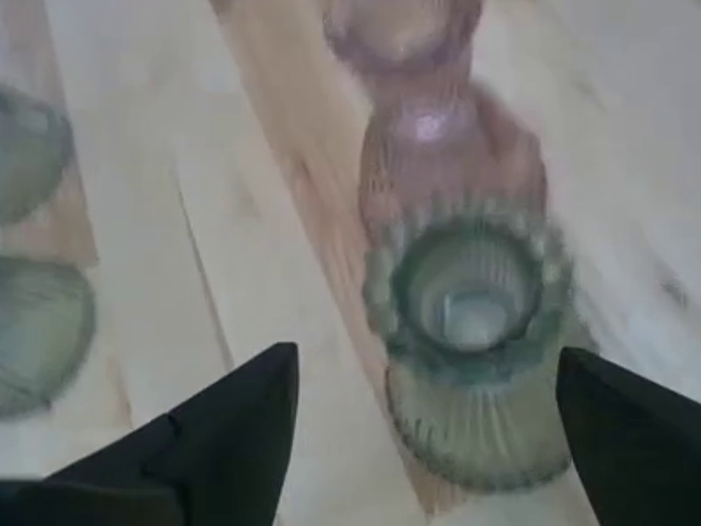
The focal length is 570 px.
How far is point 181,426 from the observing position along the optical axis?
0.07 metres

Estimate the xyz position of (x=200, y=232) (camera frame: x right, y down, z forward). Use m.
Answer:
(-0.063, -0.013, 0.242)

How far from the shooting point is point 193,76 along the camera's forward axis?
27.9cm

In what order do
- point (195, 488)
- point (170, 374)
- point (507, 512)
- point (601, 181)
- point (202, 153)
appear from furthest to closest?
point (202, 153) > point (170, 374) > point (601, 181) > point (507, 512) > point (195, 488)

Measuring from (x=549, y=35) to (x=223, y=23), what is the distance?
0.16m

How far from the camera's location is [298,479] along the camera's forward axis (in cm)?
18.9

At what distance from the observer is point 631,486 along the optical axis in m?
0.07

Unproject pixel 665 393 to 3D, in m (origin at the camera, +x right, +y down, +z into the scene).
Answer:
(0.045, 0.019, 0.078)

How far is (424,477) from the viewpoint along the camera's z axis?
177mm

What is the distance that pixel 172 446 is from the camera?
67 millimetres

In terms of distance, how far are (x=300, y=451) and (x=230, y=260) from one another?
8.2 centimetres

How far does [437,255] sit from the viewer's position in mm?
147

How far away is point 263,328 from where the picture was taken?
215 millimetres

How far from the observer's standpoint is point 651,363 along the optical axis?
0.17m

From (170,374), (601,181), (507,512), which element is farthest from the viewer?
(170,374)

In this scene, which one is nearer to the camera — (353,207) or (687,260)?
(687,260)

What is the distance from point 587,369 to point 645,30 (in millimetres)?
186

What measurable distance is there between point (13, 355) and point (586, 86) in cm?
24.1

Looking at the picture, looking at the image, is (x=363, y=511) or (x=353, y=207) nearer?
(x=363, y=511)

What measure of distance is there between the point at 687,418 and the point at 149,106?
0.888 ft

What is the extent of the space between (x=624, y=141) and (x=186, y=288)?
0.18 m

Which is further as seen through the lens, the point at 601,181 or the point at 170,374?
the point at 170,374

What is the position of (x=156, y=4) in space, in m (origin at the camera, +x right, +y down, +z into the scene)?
(-0.104, -0.139, 0.310)
